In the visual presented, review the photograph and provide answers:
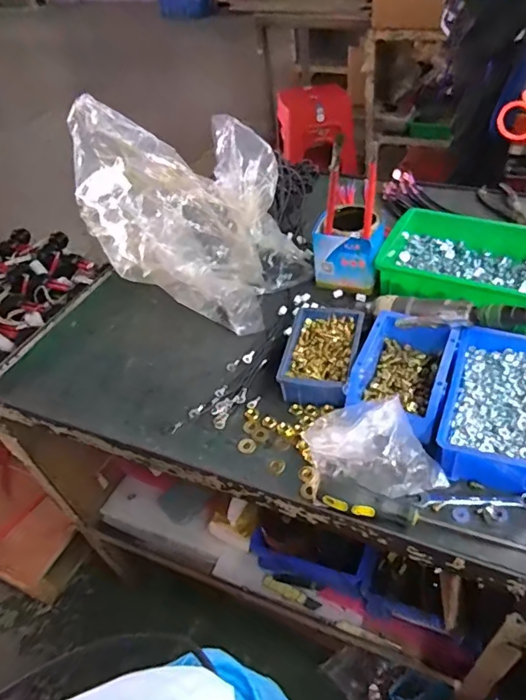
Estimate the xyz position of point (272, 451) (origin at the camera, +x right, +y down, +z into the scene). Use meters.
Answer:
(0.013, 0.123, 0.608)

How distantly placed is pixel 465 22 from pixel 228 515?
4.338ft

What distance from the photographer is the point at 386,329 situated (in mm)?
650

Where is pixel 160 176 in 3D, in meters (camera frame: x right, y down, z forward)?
(-0.142, -0.244, 0.730)

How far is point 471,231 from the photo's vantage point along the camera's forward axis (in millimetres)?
800

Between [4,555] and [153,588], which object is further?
[4,555]

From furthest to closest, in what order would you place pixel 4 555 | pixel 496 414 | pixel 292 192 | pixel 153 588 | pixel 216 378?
pixel 4 555 → pixel 153 588 → pixel 292 192 → pixel 216 378 → pixel 496 414

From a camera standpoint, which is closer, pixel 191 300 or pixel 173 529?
pixel 191 300

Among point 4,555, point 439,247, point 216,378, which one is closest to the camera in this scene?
point 216,378

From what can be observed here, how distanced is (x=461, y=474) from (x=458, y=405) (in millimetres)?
82

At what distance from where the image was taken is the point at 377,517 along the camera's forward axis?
20.20 inches

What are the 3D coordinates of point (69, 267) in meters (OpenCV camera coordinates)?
(-0.654, -0.280, 1.788)

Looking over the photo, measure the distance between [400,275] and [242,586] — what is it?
59.5cm

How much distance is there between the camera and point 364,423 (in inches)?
20.95

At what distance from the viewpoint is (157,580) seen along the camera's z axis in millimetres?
1159

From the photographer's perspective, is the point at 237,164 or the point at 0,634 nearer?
the point at 237,164

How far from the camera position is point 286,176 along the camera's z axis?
96.9 centimetres

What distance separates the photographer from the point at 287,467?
1.934ft

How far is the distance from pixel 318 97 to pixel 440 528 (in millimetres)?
2184

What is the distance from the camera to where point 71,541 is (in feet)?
4.18

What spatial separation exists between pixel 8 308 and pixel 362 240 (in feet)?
4.45

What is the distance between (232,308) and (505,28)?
3.585 ft

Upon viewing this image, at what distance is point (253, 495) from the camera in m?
0.57
